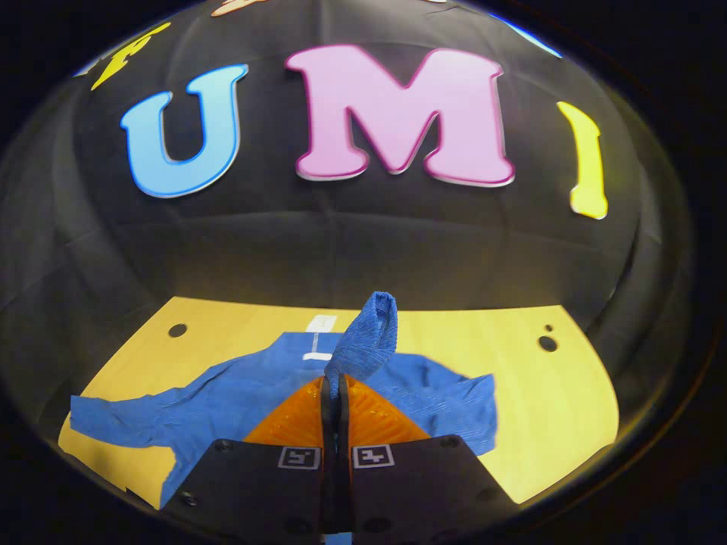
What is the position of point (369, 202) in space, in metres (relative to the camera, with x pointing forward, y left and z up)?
(0.399, -0.014, 0.136)

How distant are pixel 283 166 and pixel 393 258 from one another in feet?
0.923

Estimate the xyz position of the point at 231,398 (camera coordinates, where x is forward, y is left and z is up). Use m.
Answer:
(0.288, 0.198, -0.226)

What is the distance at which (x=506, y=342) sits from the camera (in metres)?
0.451

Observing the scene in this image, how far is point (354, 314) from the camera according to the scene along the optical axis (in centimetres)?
55.3

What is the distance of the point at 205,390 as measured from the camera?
0.294 m

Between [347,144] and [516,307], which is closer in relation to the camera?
[347,144]

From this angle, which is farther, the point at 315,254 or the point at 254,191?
the point at 315,254

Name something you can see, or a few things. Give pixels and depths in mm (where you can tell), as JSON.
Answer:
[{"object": "yellow wooden table", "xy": [544, 409]}, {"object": "white label", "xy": [320, 324], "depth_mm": 508}, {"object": "blue long-sleeved garment", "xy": [263, 397], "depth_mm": 303}, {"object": "tabletop", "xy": [178, 331], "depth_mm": 447}]

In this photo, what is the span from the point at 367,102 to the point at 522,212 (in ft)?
1.163

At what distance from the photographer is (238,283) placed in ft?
1.718

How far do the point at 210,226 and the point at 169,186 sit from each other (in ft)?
0.479

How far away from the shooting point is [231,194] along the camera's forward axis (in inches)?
15.15

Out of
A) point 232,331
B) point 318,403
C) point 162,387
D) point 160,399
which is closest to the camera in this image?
point 318,403

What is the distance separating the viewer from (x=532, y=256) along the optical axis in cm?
44.7

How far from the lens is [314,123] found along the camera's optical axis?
31.4cm

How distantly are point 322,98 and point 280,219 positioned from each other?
10.41 inches

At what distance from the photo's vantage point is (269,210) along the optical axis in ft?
1.344
